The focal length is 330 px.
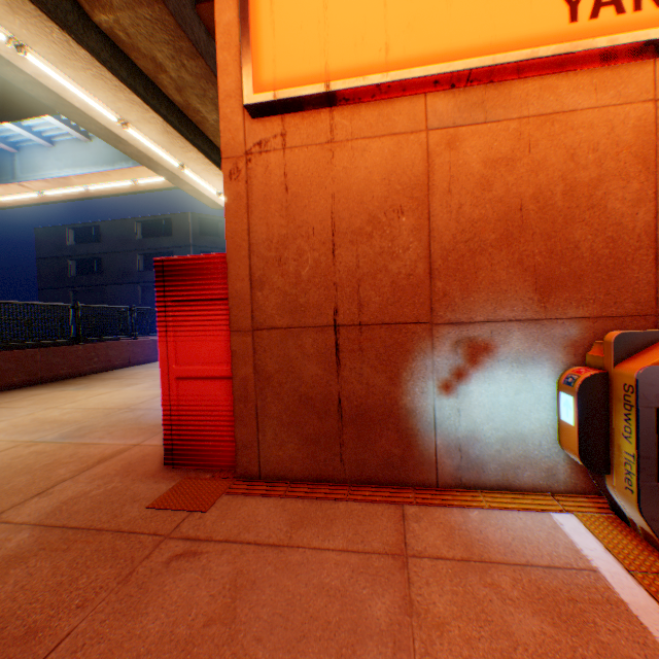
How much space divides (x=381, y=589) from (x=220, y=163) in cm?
1143

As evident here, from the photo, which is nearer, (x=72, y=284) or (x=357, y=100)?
(x=357, y=100)

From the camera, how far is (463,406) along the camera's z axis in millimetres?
2566

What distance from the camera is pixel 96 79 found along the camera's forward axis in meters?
6.38

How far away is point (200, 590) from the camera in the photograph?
170 cm

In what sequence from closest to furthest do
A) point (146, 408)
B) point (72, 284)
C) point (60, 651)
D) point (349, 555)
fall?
point (60, 651), point (349, 555), point (146, 408), point (72, 284)

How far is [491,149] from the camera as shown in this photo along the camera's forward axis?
8.11 feet

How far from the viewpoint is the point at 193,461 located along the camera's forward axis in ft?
10.4

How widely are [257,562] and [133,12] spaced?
27.4 feet

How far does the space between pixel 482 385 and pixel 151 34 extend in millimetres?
8258

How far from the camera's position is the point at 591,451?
204 centimetres

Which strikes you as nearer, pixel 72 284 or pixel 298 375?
pixel 298 375

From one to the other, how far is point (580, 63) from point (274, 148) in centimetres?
227

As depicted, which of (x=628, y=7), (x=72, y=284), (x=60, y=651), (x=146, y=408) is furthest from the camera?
(x=72, y=284)

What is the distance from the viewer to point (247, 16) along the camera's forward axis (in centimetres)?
256

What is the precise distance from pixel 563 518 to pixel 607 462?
0.48 m

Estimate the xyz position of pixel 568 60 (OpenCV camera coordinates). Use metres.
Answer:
(1.63, -1.83, 2.24)

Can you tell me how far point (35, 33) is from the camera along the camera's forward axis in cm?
534

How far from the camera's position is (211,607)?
5.25 feet

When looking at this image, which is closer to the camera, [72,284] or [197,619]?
[197,619]

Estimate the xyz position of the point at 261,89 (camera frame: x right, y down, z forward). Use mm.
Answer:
(-533, -1870, 2562)

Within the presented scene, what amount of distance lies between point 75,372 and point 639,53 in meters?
12.4

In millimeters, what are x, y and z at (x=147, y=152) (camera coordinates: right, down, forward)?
(-5029, -4886, 9117)
